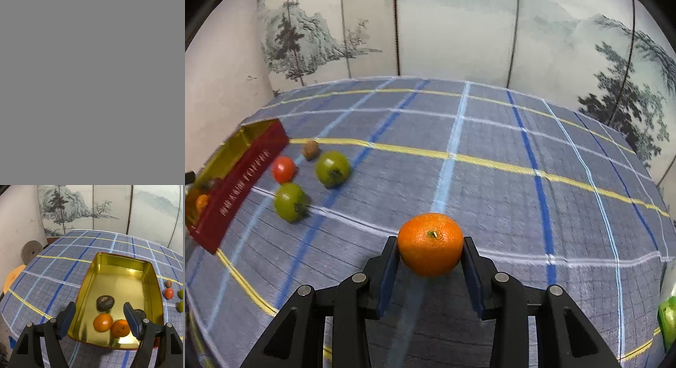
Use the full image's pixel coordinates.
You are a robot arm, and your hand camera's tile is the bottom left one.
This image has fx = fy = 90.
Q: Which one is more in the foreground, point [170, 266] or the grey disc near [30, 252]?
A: Point [170, 266].
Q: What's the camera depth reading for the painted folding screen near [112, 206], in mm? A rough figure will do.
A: 663 mm.
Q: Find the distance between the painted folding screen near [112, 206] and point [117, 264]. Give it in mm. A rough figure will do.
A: 811 mm.
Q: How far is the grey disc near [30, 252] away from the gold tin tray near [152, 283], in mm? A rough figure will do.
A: 1619 mm.
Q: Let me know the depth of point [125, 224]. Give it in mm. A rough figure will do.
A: 718 mm.
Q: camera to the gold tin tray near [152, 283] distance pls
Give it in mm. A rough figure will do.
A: 195 mm.
